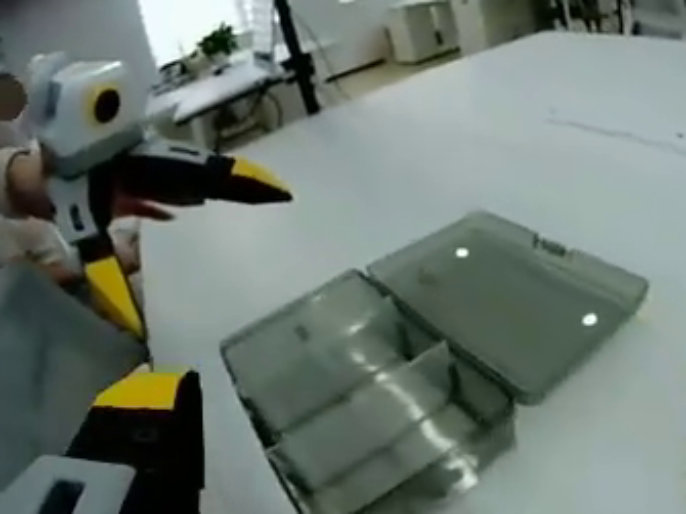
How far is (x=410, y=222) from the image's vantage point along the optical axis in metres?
0.42

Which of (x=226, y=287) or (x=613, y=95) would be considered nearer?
(x=226, y=287)

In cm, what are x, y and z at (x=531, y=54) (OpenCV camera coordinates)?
(42.5, -47.0, 85.7)

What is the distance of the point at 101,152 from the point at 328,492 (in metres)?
0.25

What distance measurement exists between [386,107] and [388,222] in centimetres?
42.4

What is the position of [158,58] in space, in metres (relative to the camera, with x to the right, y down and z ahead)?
(-2.136, -2.007, 4.106)

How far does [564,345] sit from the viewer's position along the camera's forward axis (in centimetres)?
21.6

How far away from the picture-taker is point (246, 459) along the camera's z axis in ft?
0.84

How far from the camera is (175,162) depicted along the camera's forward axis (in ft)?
0.96

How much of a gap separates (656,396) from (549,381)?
0.236ft

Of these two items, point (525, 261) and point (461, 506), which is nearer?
point (461, 506)

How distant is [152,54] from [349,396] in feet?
16.01

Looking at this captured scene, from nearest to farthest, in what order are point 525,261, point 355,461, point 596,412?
1. point 596,412
2. point 355,461
3. point 525,261

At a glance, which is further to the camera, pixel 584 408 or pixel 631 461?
pixel 584 408

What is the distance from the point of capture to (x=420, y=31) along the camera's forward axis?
4.27m

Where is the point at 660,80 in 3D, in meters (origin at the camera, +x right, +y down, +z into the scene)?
(0.513, -0.281, 0.528)

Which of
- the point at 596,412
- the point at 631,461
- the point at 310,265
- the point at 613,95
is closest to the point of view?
the point at 631,461

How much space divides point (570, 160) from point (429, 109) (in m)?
0.34

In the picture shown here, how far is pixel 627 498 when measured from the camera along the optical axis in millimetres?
154

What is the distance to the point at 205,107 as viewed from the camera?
0.86 meters

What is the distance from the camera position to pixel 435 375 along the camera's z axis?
0.23 metres

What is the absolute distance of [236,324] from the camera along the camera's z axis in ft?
1.24

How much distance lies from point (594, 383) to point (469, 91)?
0.65m
